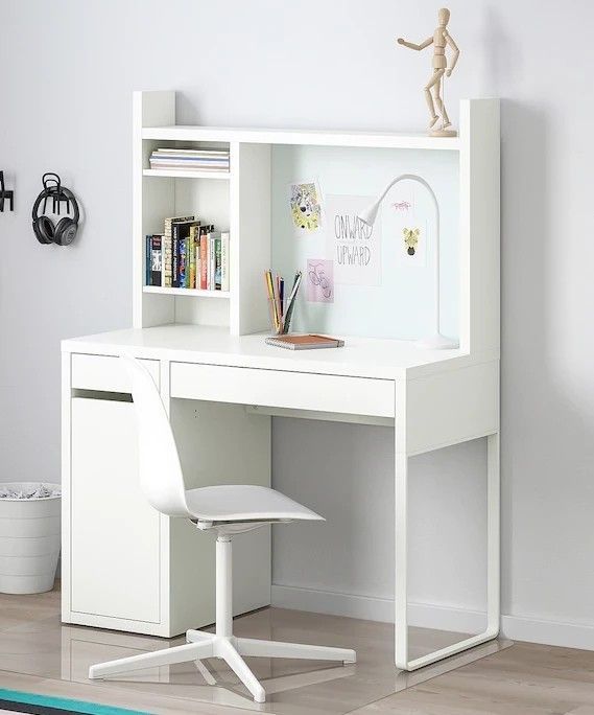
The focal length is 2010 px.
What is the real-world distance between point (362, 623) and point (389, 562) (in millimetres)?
189

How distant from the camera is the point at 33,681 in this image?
4997mm

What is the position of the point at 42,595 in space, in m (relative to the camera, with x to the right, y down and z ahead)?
(-0.77, 0.72, 6.10)

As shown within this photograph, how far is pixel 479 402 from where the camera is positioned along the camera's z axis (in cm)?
534

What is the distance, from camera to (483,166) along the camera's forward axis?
525 cm

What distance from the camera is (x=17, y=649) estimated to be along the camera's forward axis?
210 inches

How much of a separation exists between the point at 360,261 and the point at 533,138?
0.65m

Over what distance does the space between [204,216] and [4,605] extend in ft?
4.23

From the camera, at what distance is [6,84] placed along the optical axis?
252 inches

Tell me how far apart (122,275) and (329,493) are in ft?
3.17

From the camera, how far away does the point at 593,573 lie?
5349 millimetres

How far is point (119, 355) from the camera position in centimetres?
542

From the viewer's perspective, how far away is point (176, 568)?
216 inches

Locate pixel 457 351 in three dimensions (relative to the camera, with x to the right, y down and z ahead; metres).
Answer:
(0.42, -0.02, 5.30)

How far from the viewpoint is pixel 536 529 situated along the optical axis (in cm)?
544

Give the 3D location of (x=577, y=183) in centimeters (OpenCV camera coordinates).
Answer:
(73, -45, 525)

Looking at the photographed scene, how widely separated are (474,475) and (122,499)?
0.97m

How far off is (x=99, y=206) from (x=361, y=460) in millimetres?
1185
